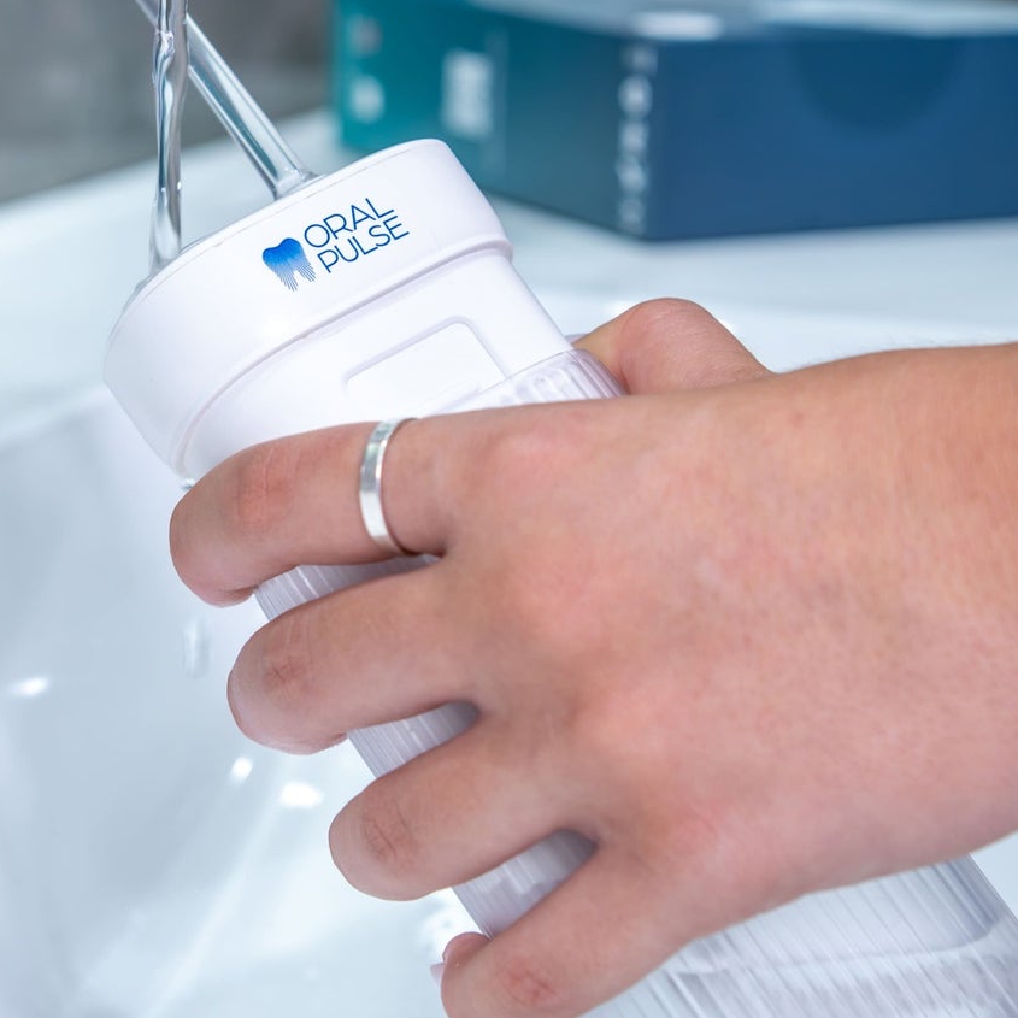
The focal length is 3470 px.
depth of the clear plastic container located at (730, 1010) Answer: 47.8 cm, roughly.
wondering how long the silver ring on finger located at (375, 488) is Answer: Best guess, 1.8 cm.
